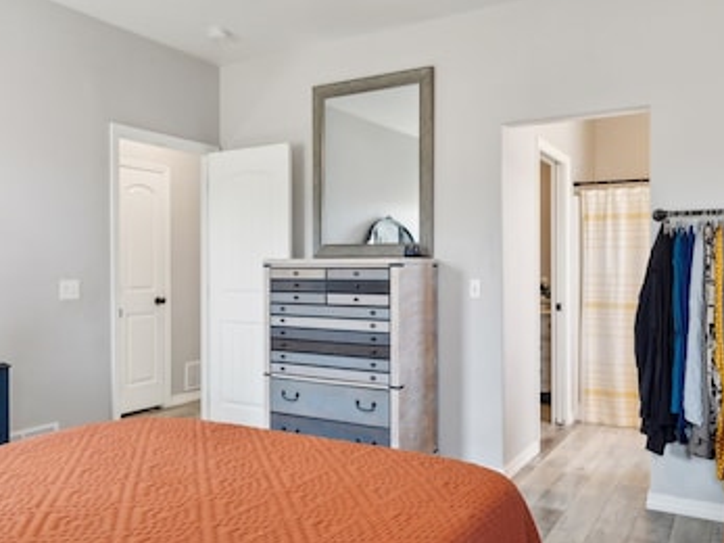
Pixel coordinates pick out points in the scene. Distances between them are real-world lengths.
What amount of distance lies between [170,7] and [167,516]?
3150mm

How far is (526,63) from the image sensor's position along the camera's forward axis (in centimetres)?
339

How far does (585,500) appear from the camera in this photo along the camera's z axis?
3.16m

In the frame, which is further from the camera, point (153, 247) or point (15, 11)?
point (153, 247)

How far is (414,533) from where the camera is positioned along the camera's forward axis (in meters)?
1.21

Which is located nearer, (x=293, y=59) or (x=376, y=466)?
(x=376, y=466)

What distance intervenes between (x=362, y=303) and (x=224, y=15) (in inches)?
74.5

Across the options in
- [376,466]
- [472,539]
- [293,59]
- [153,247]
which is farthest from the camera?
[153,247]

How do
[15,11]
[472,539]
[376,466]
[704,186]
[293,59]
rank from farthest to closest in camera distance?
[293,59]
[15,11]
[704,186]
[376,466]
[472,539]

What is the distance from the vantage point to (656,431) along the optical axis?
9.36ft

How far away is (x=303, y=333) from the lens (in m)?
3.63

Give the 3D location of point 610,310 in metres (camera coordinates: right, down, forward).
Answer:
(1.84, 0.28, 4.47)

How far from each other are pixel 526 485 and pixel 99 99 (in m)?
3.37

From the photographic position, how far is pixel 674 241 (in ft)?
9.39

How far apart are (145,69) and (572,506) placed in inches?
144

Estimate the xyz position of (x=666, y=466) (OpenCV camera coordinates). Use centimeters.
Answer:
(150, 96, 297)

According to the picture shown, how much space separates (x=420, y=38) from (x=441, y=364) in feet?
6.44

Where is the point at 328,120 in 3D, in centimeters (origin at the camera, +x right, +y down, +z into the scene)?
(-20, -99, 411)

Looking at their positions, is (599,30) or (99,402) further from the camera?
(99,402)

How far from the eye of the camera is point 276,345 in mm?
3747

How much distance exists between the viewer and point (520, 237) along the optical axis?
12.3 feet

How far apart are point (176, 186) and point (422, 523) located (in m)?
4.77

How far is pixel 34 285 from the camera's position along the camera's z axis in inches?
142
